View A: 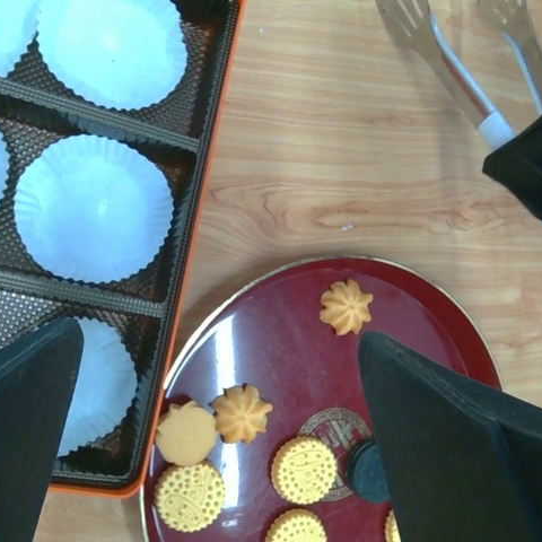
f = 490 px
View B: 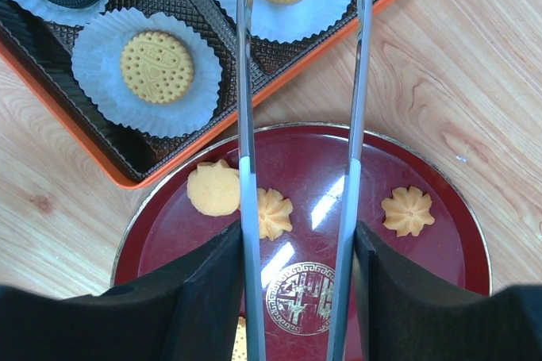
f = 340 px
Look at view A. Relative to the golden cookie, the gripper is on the right.
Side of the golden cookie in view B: left.
